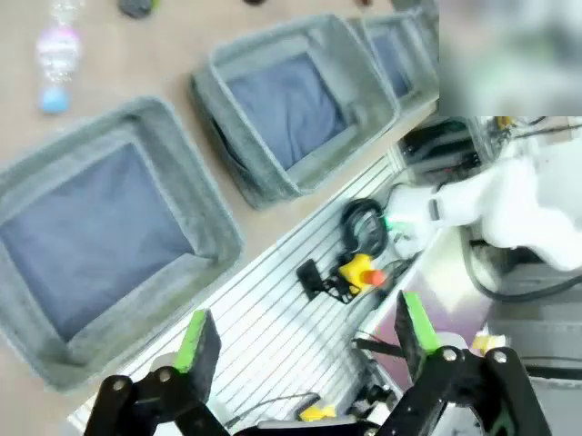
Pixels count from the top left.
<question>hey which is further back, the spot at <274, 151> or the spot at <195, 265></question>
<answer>the spot at <274, 151></answer>
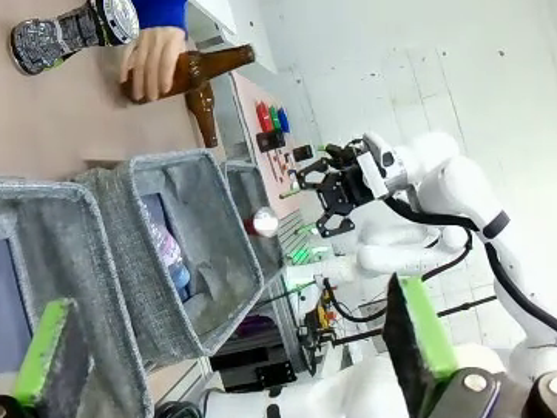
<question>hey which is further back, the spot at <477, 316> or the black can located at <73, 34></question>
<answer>the spot at <477, 316></answer>
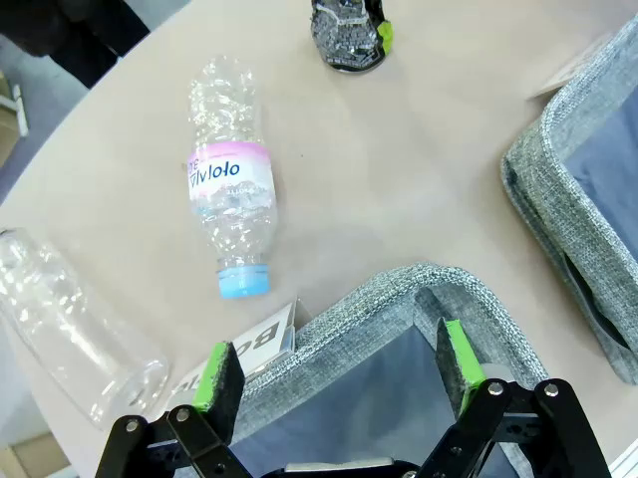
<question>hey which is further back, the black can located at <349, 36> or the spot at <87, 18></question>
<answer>the spot at <87, 18></answer>
